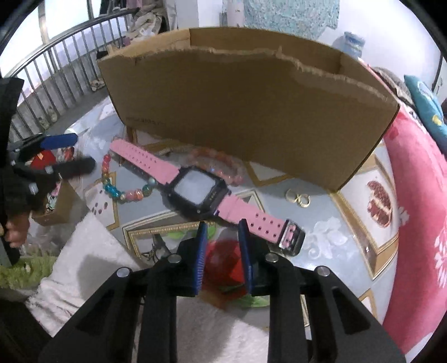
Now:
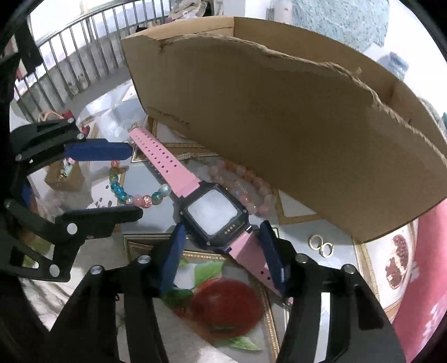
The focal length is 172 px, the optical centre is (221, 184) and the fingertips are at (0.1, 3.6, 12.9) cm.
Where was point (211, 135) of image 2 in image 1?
[183, 128]
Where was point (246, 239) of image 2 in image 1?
[229, 200]
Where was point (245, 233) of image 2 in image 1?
[227, 196]
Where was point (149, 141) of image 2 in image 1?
[129, 148]
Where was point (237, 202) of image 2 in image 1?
[214, 176]
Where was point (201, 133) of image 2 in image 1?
[176, 129]
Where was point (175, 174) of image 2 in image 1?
[157, 168]
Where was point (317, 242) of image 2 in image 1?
[293, 195]
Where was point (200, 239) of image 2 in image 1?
[191, 210]
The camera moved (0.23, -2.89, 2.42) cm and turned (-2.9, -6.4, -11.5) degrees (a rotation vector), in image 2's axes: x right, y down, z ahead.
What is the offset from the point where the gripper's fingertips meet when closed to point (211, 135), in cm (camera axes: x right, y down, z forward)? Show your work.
Match in image 1: (183, 128)
Lens distortion: too large to triangulate
Depth ≈ 14.8 cm
Right of the camera = (x - centre x) * depth / focal length = (211 - 221) * 14.8 / 172 = -0.9 cm
Down from the camera = (y - centre y) * depth / focal length = (135 - 184) * 14.8 / 172 = -4.2 cm
From the fingertips = (right, down, depth) - fingertips = (-0.9, -4.2, 14.8) - (0.1, 3.6, 12.9) = (-1.0, -7.8, 1.9) cm
Between the fingers? no
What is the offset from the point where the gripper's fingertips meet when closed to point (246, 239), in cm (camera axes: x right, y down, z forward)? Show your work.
Match in image 1: (229, 200)
Lens distortion: small
Without the rotation = (229, 200) rotated by (2.9, 6.4, 11.5) degrees = (246, 195)
Disparity in y = 195 - 239 = -44 px
Pixels from centre = 195 - 184 = 11 px
Depth = (focal length * move down - pixels from centre * move ahead) / disparity = (172 * (-2.89) - 11 * 2.42) / (-44) = (-497.08 - 26.62) / (-44) = -523.7 / (-44) = 11.9 cm
Right of the camera = (x - centre x) * depth / focal length = (246 - 221) * 11.9 / 172 = 1.7 cm
Down from the camera = (y - centre y) * depth / focal length = (239 - 184) * 11.9 / 172 = 3.8 cm
From the fingertips = (right, down, depth) - fingertips = (1.7, 3.8, 11.9) - (0.1, 3.6, 12.9) = (1.6, 0.2, -1.0) cm
Between the fingers? yes
